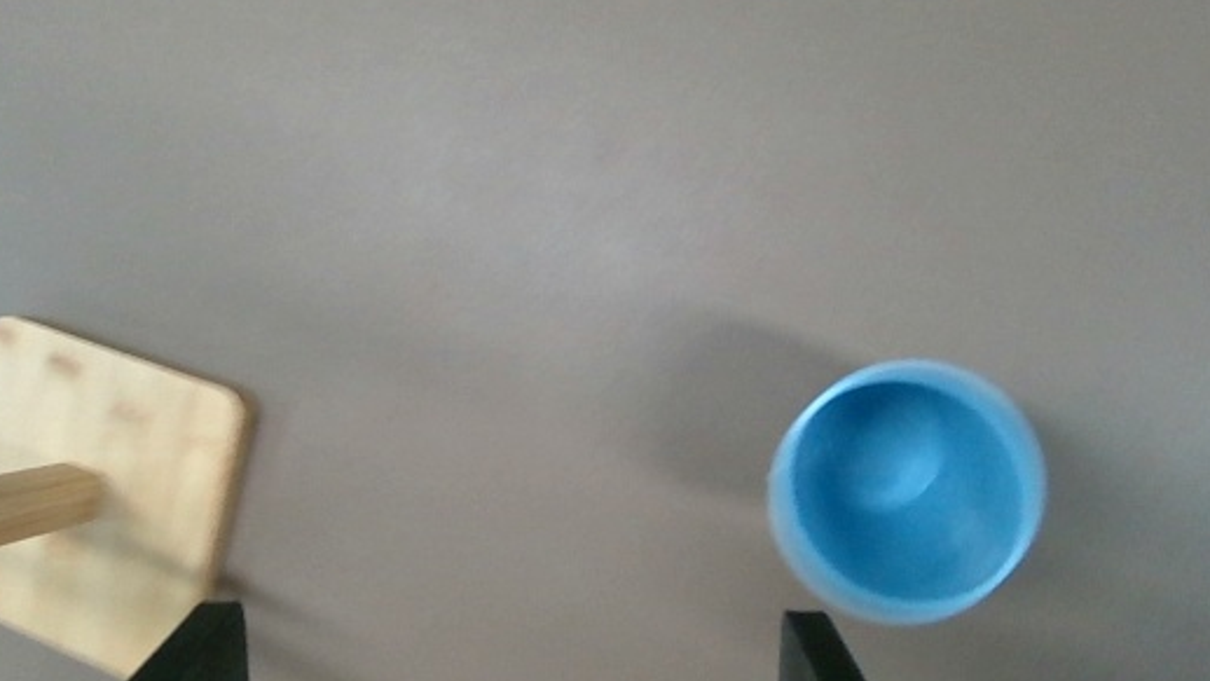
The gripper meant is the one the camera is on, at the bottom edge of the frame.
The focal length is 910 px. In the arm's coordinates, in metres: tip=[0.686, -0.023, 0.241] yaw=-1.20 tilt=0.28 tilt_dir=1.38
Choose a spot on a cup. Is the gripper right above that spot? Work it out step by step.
Cup: at (906, 490)
Going straight down, the gripper lands at: (681, 485)
Error right in the picture ≈ 0.095 m
Error up in the picture ≈ -0.001 m
Picture right, in the arm's axes = (cos(yaw), sin(yaw)) = (cos(-1.20), sin(-1.20)) = (0.362, -0.932)
Picture up, in the arm's axes = (-sin(yaw), cos(yaw)) = (0.932, 0.362)
Move = error right × picture right + error up × picture up = 0.095 × (0.362, -0.932) + (-0.001) × (0.932, 0.362) = (0.033, -0.089) m
Goal = tip + move = (0.686, -0.023) + (0.033, -0.089) = (0.719, -0.112) m
Length of the move = √(0.033² + (-0.089)²) = 0.095 m
Lined up (within 0.02 m)? 0.095 ≥ 0.02, so no
